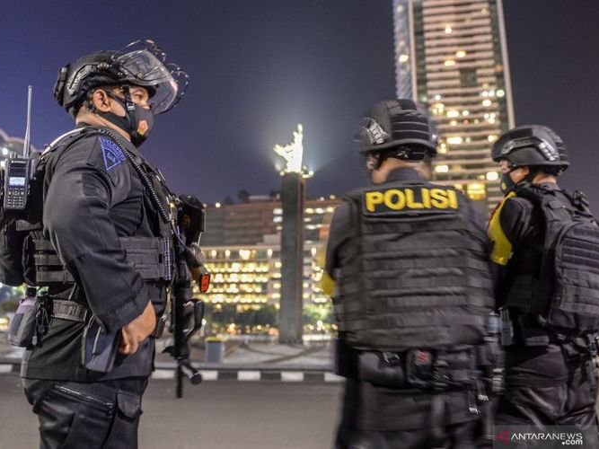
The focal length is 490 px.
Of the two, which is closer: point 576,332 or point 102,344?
point 102,344

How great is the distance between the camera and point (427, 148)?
2200mm

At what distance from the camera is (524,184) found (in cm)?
313

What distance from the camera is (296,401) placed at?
716 centimetres

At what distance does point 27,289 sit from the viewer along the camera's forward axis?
2.22 m

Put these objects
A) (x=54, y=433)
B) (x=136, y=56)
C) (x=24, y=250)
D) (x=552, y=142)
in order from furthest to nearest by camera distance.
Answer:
(x=552, y=142), (x=136, y=56), (x=24, y=250), (x=54, y=433)

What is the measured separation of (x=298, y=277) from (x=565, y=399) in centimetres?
2157

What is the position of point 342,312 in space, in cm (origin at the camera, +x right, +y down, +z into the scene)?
(18, 36, 205)

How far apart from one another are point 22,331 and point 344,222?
4.56 ft

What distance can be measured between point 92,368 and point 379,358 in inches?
41.9

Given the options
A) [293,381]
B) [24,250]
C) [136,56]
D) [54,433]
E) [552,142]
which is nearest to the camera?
[54,433]

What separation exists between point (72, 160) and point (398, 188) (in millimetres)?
1295

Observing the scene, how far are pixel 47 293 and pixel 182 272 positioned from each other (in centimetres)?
57

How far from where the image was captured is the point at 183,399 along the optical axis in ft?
23.2

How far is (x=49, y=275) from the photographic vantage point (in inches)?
78.5

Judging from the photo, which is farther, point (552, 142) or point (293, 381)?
point (293, 381)

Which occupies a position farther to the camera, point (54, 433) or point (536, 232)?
point (536, 232)

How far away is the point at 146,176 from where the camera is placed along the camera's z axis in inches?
84.2

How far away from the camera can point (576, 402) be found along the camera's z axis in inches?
107

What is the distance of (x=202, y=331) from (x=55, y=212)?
155 ft

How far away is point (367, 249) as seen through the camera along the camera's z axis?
77.2 inches

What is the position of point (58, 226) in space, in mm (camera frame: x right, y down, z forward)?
(-867, 8, 1767)

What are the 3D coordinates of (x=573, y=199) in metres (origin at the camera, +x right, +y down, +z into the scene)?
(1.70, -0.15, 3.09)
